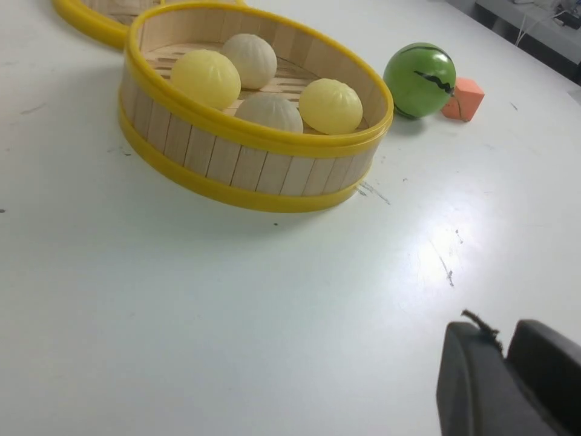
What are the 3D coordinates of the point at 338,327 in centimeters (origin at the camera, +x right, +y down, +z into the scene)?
(3.0, 6.9, 34.2)

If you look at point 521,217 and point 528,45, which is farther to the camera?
point 528,45

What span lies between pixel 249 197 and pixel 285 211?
33 mm

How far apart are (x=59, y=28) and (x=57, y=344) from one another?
35.1 cm

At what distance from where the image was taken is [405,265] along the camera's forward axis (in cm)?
41.6

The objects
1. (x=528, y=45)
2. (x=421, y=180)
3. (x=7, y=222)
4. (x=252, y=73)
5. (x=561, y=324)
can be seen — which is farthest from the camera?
(x=528, y=45)

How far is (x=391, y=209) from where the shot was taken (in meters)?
0.474

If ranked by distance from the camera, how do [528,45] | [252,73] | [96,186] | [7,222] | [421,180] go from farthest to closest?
[528,45]
[421,180]
[252,73]
[96,186]
[7,222]

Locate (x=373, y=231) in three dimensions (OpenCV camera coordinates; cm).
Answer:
(6.6, 1.0, 43.8)

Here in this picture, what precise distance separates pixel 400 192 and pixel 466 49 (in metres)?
0.527

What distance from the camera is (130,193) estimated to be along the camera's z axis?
37.3 centimetres

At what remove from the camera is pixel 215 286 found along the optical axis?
0.334 m

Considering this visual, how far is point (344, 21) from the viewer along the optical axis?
83.4 centimetres

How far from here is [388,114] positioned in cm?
44.7

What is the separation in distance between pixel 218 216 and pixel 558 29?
1.294 m

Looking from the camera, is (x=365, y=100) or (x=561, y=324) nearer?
(x=561, y=324)

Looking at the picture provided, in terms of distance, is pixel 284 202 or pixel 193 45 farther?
pixel 193 45

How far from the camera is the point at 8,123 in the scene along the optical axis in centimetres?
38.6

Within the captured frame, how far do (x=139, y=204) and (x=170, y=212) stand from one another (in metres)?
0.021

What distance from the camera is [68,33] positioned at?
0.510 metres

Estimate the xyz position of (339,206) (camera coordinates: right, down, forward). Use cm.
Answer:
(4.0, -1.0, 44.8)

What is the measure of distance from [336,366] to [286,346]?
31 mm

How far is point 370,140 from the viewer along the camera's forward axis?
0.417 m
